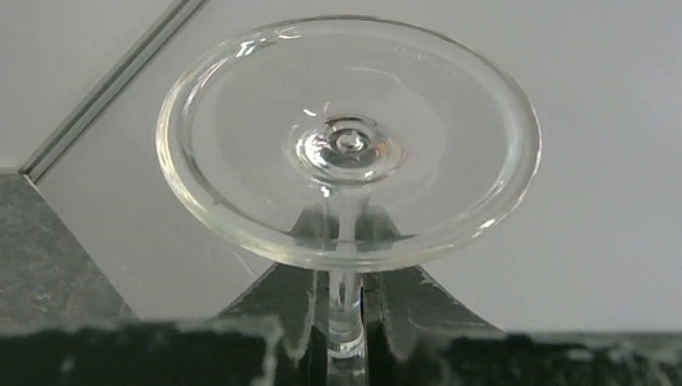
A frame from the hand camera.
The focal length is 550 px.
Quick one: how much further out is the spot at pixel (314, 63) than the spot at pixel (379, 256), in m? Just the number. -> 0.025
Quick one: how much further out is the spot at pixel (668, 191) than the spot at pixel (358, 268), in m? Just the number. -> 0.623
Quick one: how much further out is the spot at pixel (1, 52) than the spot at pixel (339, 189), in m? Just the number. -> 0.610
